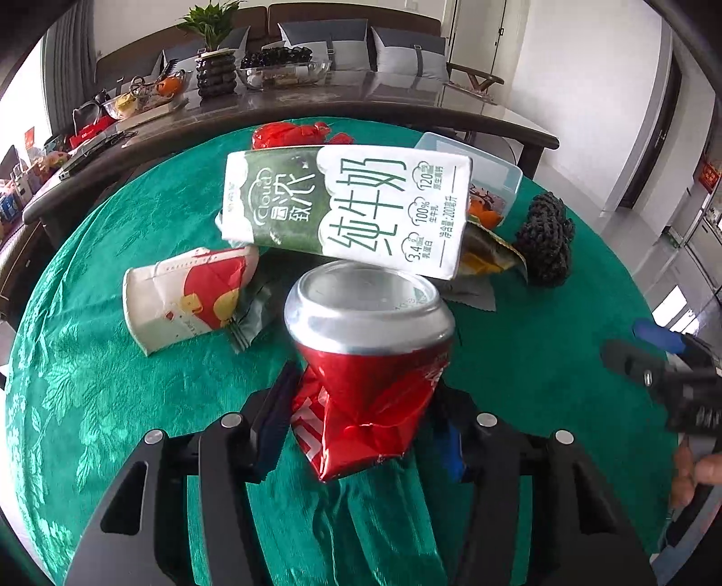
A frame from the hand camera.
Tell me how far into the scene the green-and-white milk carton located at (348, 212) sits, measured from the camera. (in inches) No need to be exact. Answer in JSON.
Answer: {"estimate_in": 4}
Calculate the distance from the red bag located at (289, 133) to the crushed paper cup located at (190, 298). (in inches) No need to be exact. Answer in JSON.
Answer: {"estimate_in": 9}
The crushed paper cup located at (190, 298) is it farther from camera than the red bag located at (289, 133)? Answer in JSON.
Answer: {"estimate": false}
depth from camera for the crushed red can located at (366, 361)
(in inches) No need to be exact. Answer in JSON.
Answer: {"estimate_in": 3}
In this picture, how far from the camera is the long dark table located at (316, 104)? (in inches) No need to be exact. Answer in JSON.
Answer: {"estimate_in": 14}
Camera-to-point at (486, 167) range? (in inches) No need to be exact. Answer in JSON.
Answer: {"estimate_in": 7}
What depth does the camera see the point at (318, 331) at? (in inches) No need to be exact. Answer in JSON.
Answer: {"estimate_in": 3}
